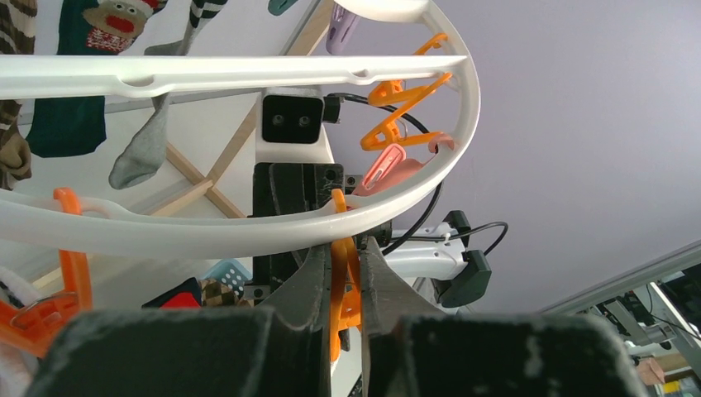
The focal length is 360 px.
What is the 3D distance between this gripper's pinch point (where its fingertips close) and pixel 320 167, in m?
0.107

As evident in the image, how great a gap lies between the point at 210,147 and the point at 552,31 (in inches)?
30.50

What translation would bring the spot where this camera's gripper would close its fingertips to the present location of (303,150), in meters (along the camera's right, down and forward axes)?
(-0.034, -0.055, 0.113)

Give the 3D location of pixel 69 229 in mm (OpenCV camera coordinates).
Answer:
(-88, 9, 110)

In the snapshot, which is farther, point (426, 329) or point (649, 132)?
point (649, 132)

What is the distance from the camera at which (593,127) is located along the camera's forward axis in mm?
765

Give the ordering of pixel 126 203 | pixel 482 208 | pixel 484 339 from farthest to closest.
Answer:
pixel 482 208 → pixel 126 203 → pixel 484 339

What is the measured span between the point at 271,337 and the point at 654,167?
0.977 metres

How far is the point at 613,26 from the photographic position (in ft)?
2.249

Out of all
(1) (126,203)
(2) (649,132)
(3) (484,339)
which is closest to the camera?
(3) (484,339)

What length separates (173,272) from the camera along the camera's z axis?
1.911 ft

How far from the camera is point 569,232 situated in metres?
0.870

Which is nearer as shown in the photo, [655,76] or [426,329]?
[426,329]

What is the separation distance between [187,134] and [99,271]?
14.42 inches

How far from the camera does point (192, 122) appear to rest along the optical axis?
2.671ft

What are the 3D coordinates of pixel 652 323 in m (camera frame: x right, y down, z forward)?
(1.125, 0.459, 1.316)

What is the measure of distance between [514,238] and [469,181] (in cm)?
19.2

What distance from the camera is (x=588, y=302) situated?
0.905 m

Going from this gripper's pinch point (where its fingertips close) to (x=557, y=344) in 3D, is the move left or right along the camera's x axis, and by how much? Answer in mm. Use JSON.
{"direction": "right", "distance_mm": 20}

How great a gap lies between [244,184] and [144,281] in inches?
11.95

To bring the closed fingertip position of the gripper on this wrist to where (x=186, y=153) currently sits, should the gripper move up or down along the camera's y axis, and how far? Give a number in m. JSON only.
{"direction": "up", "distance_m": 0.119}

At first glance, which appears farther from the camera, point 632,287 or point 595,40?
point 632,287

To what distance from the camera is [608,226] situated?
2.734ft

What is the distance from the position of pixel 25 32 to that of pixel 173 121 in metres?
0.666

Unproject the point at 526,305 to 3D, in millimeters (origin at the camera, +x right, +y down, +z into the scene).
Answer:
(489, 294, 992)

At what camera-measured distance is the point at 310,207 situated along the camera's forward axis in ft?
0.784

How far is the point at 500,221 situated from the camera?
0.925 metres
